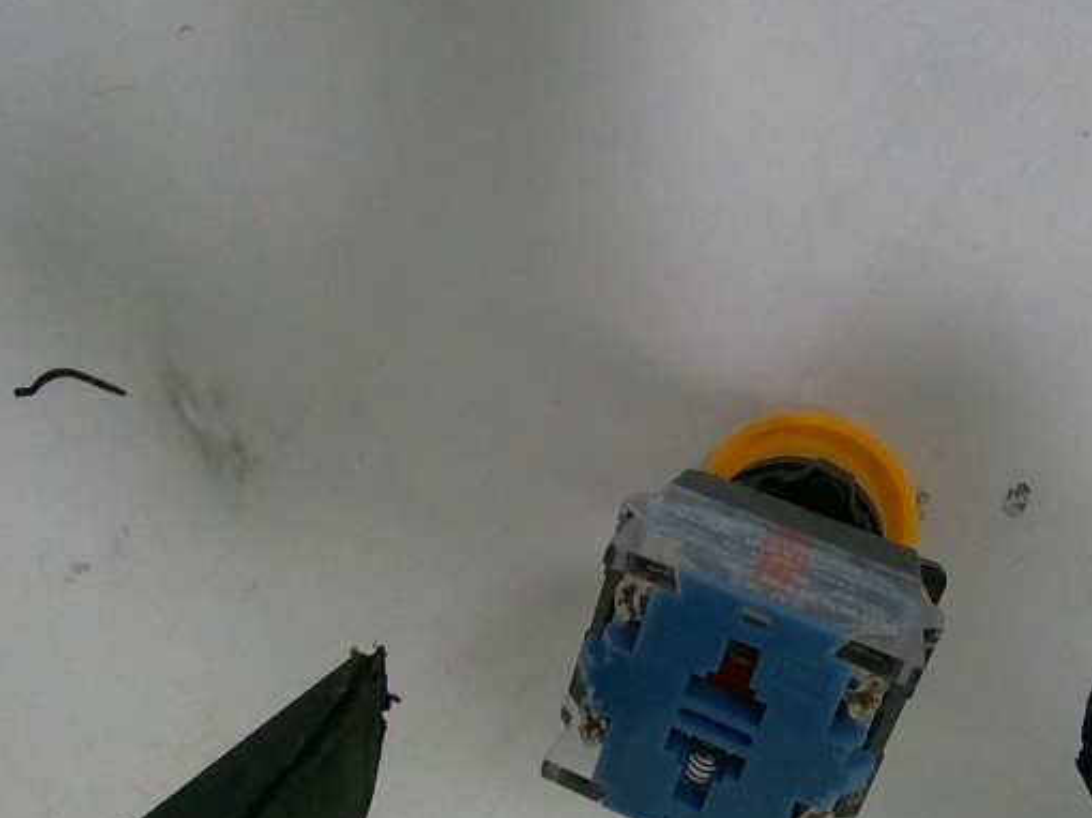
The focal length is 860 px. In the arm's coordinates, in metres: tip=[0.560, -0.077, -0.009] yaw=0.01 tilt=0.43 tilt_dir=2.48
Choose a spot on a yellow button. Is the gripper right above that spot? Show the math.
Yellow button: pixel (752, 673)
Where the gripper would land: (722, 660)
Error right in the picture ~ 0.006 m
Error up in the picture ~ 0.006 m
Picture right, in the arm's axes = (cos(yaw), sin(yaw)) = (cos(0.01), sin(0.01)) = (1.000, 0.010)
Picture up, in the arm's axes = (-sin(yaw), cos(yaw)) = (-0.010, 1.000)
Move = error right * picture right + error up * picture up = 0.006 * (1.000, 0.010) + 0.006 * (-0.010, 1.000) = (0.006, 0.006) m
New position = tip + move = (0.560, -0.077) + (0.006, 0.006) = (0.566, -0.071) m
Distance to move = sqrt(0.006**2 + 0.006**2) = 0.008 m
Lined up (within 0.02 m)? 0.008 < 0.02, so yes
